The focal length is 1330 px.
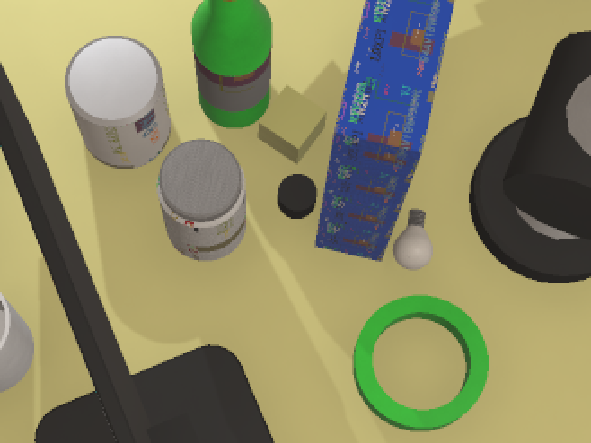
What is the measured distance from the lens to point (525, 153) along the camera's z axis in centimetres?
90.9

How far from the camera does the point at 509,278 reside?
1.074 m

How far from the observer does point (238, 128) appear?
110.1 centimetres

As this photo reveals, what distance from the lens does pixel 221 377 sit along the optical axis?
3.395 ft

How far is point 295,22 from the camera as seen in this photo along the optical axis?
3.706ft

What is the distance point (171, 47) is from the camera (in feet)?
3.674

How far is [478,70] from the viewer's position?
112.2 centimetres

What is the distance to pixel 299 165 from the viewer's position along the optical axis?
1.094 m

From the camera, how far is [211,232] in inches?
38.69
